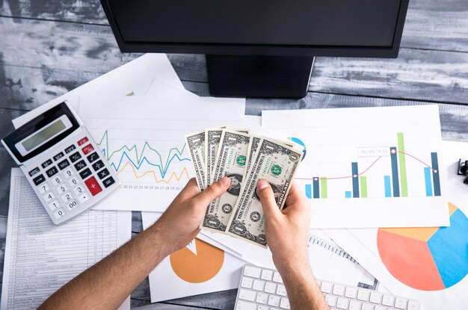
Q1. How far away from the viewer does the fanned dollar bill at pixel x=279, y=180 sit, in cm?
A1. 102.6 cm

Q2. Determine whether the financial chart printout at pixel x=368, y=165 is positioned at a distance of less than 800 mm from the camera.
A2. no

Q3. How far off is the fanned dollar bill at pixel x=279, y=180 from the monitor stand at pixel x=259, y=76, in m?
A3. 0.186 m

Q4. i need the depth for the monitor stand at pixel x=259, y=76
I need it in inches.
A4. 43.9 in

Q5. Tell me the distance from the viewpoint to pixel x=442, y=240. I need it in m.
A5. 1.076 m

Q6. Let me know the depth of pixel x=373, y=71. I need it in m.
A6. 1.140 m

